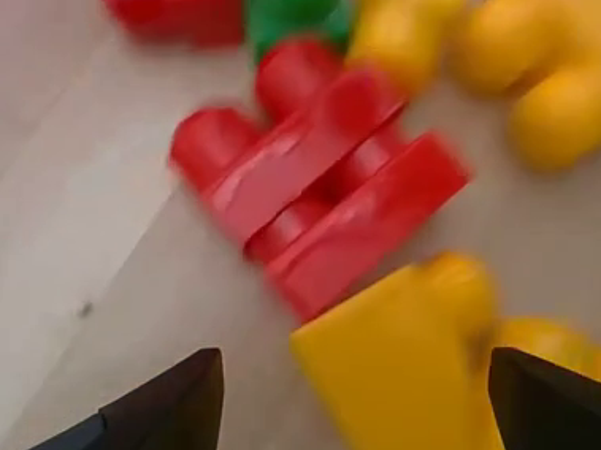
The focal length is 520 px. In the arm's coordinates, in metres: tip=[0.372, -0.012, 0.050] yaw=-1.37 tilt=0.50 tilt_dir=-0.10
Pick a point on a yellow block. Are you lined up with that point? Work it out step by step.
Yellow block: pixel (405, 393)
Where the gripper would land: (334, 374)
Error right in the picture ≈ 0.018 m
Error up in the picture ≈ -0.005 m
Picture right, in the arm's axes = (cos(yaw), sin(yaw)) = (cos(-1.37), sin(-1.37)) = (0.199, -0.980)
Picture up, in the arm's axes = (-sin(yaw), cos(yaw)) = (0.980, 0.199)
Move = error right × picture right + error up × picture up = 0.018 × (0.199, -0.980) + (-0.005) × (0.980, 0.199) = (-0.001, -0.019) m
New position = tip + move = (0.372, -0.012) + (-0.001, -0.019) = (0.371, -0.031) m
Length of the move = √((-0.001)² + (-0.019)²) = 0.019 m
Lined up (within 0.02 m)? 0.019 < 0.02, so yes
